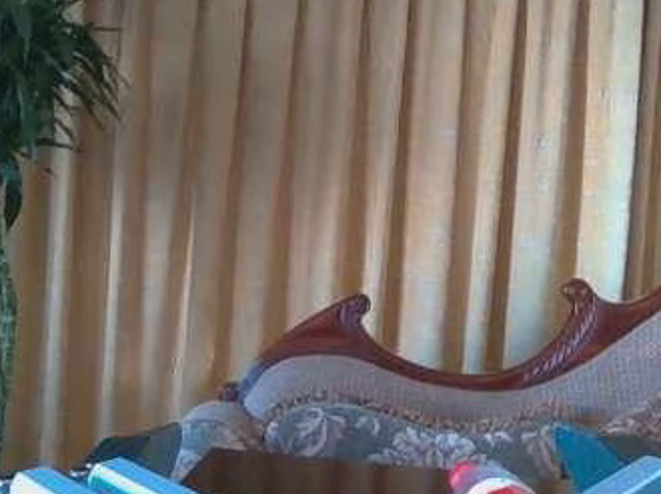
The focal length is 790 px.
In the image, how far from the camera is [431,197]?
8.406 feet

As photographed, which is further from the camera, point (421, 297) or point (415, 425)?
point (421, 297)

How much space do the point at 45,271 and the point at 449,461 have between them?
158.8cm

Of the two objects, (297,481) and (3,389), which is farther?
(3,389)

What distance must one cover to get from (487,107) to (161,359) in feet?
4.48

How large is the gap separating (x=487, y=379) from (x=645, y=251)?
860mm

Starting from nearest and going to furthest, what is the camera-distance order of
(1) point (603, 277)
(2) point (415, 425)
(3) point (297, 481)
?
(3) point (297, 481) → (2) point (415, 425) → (1) point (603, 277)

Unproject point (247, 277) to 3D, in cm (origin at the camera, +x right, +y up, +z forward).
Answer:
(-27.7, -10.0, 263.2)

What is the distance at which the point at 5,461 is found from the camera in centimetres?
261.1

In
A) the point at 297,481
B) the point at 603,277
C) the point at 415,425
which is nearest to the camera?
the point at 297,481

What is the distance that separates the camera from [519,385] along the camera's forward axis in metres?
2.00

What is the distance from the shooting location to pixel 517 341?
254.2cm

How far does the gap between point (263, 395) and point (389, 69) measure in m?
1.17

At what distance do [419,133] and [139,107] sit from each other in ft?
3.08

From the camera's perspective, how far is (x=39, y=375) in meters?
2.67

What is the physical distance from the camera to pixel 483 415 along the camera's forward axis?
1902 millimetres

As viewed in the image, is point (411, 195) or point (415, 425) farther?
point (411, 195)

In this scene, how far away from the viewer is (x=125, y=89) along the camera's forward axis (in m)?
2.65

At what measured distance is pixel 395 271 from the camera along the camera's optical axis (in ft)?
8.49

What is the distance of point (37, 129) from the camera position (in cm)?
195.0

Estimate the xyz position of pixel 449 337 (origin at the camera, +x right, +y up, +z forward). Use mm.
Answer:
(388, -293, 2571)

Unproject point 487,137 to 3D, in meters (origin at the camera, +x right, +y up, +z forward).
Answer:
(0.506, 0.355, 2.543)

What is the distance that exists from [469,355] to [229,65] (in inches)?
48.82
